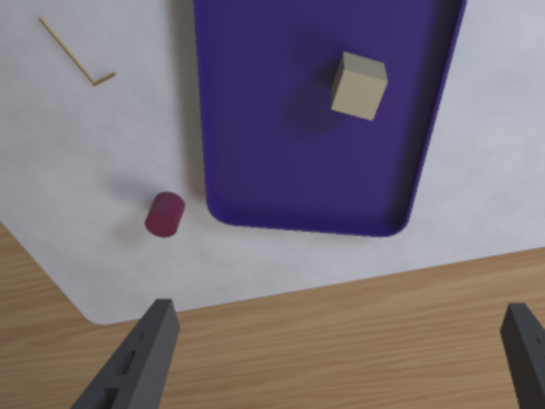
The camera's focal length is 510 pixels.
The tray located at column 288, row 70: how far in front of the fingers, along the direction the hand points in centimetres? Round it.
Answer:
26cm.
Is the tray rightward of where the gripper currently is?
Answer:
No.
how far is the hex key in front of gripper along the direction its pointing
Measure in centimetres. Round it.
Answer:
25cm.
Current distance from fingertips to the block in centimetres? Round it.
Answer:
23cm.
